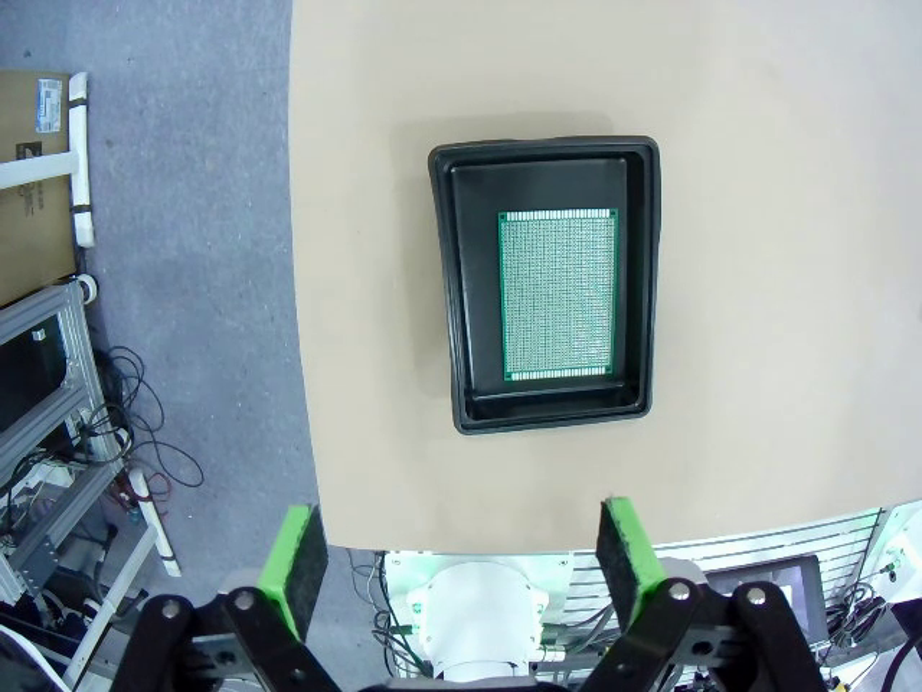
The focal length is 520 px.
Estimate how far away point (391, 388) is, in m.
0.378
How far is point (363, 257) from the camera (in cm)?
34.1
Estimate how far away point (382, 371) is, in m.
0.373
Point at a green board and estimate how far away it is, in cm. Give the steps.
Pixel: (558, 253)
Edge pixels: (500, 296), (615, 293)
Apparent size = sqrt((615 - 500)^2 + (296 - 293)^2) = 115 px
Physical size: about 8.1 cm
Depth = focal length * physical size / apparent size = 520 * 8.1 / 115 = 36.6 cm
